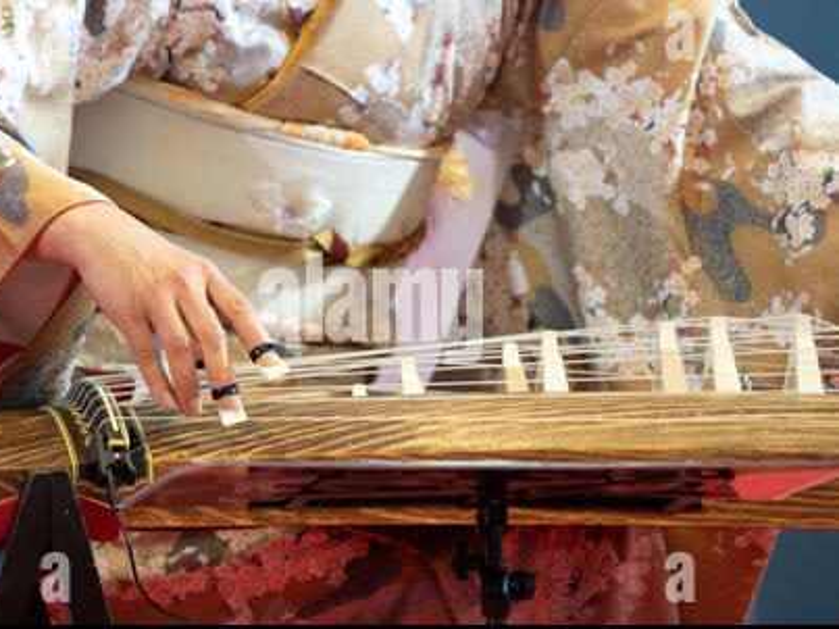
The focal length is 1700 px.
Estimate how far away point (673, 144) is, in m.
1.665
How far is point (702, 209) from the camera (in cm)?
166.2
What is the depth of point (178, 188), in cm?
155.6
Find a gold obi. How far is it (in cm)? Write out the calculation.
Location: (250, 184)
Opposite edges: (75, 138), (421, 230)
Apparent span = √((421 - 75)² + (230 - 138)²) = 358 px
True span ≈ 33.0 cm
Depth = focal length · true span / apparent span = 1700 · 33.0 / 358 = 156.7 cm
